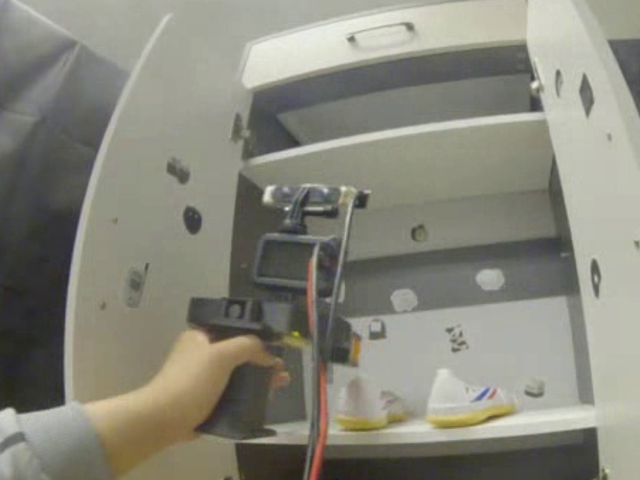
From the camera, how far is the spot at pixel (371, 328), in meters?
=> 0.825 m
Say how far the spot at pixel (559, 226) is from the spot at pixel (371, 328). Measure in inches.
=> 15.8 in
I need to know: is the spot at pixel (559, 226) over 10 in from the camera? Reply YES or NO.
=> YES
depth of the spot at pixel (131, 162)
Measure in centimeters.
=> 48.2 cm
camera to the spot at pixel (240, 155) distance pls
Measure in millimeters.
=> 719 mm
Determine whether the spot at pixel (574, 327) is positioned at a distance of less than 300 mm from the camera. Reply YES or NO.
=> NO
